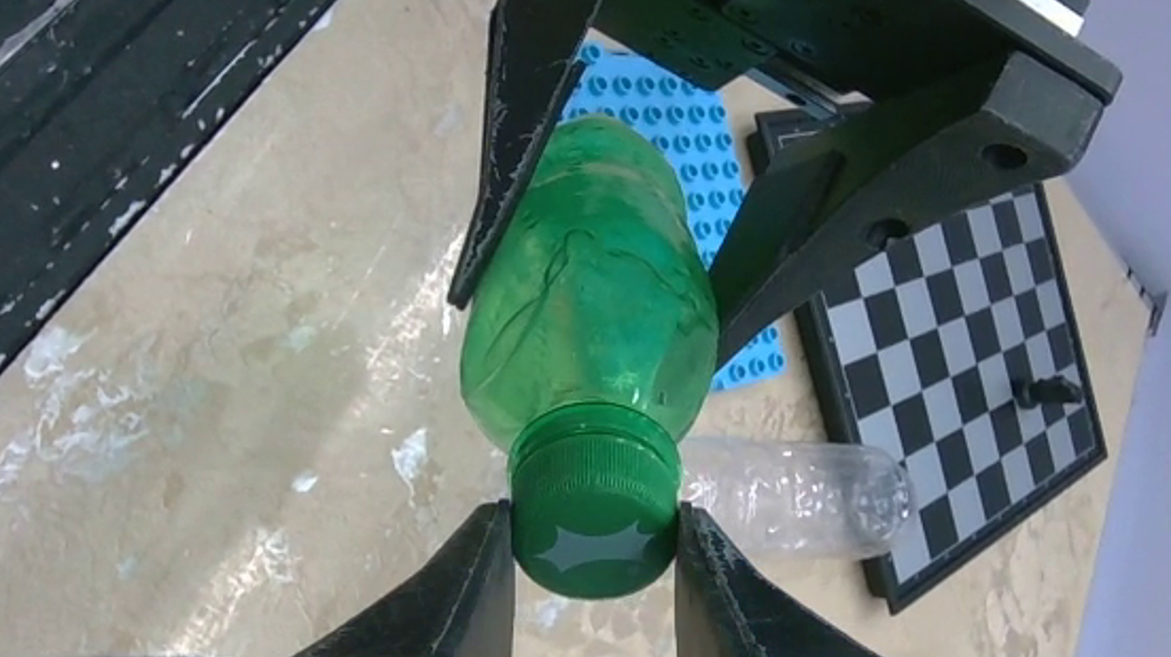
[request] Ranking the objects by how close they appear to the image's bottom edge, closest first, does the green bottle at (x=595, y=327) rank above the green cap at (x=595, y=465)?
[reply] no
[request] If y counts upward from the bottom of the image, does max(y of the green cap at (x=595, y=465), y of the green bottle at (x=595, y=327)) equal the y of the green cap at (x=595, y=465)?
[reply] no
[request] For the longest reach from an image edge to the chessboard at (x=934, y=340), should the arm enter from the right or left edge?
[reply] left
